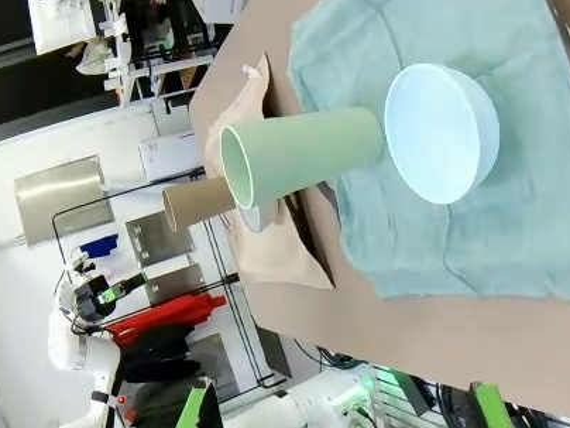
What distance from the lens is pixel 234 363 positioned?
14.759 ft

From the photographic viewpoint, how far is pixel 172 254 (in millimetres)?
4320

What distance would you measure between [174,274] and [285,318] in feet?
11.193

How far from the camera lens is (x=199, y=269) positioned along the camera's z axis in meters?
4.413

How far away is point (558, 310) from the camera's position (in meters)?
0.387

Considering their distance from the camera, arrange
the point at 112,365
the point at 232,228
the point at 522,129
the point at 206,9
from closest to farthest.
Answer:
the point at 522,129, the point at 112,365, the point at 232,228, the point at 206,9

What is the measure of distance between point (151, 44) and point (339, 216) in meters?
2.646

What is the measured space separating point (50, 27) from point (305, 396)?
8.809 ft

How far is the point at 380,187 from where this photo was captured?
0.578 meters

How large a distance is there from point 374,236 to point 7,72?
4.146 m

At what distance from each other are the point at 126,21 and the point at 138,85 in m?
0.663

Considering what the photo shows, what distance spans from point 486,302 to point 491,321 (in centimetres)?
2.0

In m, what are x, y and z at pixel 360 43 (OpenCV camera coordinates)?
(0.079, -0.186, 0.532)

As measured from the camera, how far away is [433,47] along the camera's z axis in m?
0.433

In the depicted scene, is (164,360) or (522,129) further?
(164,360)

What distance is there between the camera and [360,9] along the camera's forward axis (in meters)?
0.501

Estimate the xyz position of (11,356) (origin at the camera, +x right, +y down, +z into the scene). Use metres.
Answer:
(-2.277, 1.114, 3.711)

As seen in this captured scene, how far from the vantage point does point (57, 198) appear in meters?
3.942

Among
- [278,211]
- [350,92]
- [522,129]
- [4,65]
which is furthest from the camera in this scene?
[4,65]

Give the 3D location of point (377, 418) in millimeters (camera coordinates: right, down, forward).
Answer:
(206, 464, 1088)

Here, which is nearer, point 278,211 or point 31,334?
point 278,211

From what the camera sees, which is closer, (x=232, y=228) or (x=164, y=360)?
(x=232, y=228)

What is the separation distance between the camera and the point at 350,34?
1.779ft
